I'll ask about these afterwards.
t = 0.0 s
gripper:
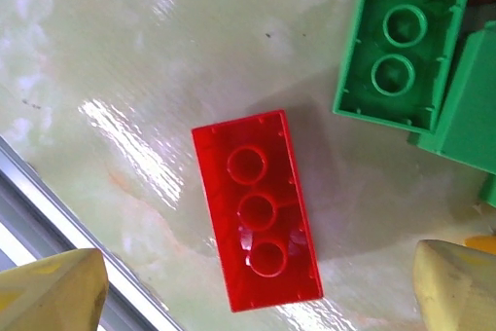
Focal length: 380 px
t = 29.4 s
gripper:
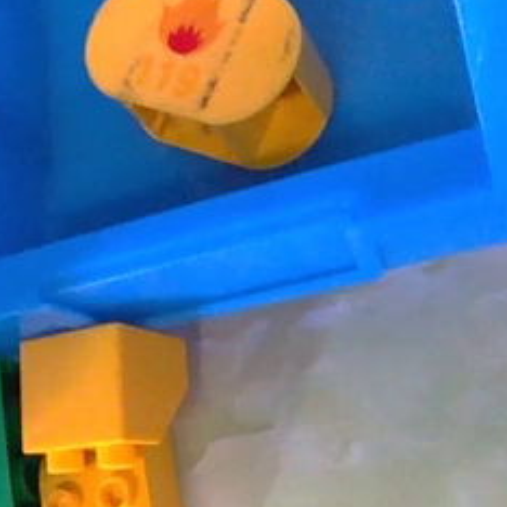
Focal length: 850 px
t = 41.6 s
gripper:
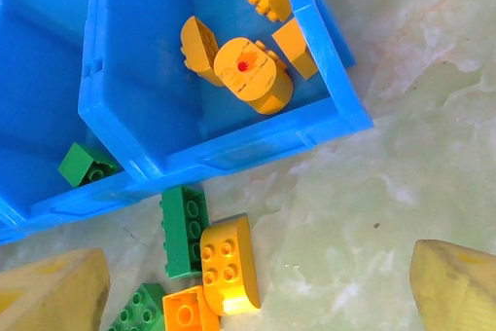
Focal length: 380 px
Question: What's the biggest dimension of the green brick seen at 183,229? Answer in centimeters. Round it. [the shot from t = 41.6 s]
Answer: About 6 cm

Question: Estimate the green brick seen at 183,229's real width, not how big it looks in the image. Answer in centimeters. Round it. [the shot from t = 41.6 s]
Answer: About 3 cm

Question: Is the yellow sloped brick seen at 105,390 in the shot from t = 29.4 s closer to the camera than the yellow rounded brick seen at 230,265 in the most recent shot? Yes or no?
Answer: Yes

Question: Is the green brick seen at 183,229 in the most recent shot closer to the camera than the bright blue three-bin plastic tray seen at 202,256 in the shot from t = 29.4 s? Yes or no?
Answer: No

